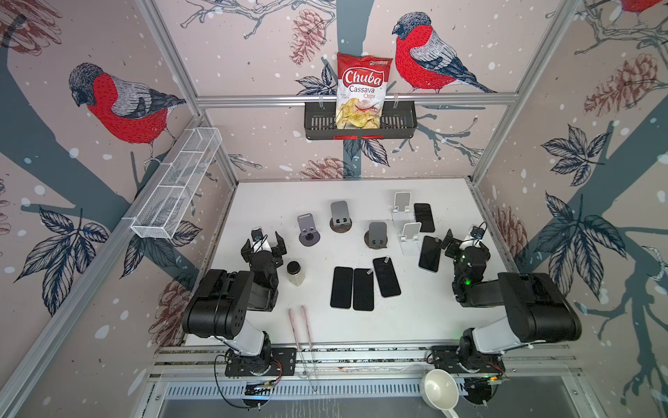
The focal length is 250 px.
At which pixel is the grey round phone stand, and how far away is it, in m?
(309, 236), 1.024 m
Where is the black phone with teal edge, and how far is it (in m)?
(427, 262), 0.950 m
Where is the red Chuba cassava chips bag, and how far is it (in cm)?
(359, 103), 87.4 cm
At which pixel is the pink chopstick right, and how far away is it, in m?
(312, 362), 0.771 m
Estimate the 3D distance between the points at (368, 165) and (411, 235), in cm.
42.5
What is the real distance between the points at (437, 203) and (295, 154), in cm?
68.7
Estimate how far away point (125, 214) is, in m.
0.650
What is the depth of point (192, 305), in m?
0.464
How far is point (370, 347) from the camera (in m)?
0.778
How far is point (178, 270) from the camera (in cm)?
87.7
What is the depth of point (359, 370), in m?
0.731
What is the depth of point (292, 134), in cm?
109.5
